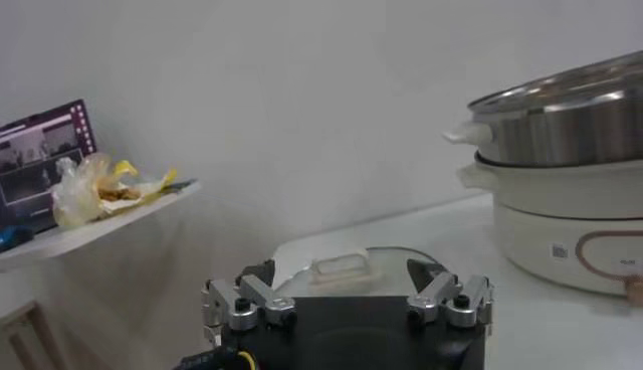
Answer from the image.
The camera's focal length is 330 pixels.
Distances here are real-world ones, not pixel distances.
**Question:** How far is it from the point at [423, 63] over to the point at [540, 321]?
**Answer:** 530 mm

**Question:** How far does the camera sit from the point at [227, 222]?
**Answer:** 869 mm

**Question:** Tell me how far into the scene the point at [133, 53] sits, measured from the camera.
**Answer:** 800 mm

**Question:** Identify the one closer to the camera: the point at [156, 287] or the point at [540, 321].
**Answer:** the point at [540, 321]

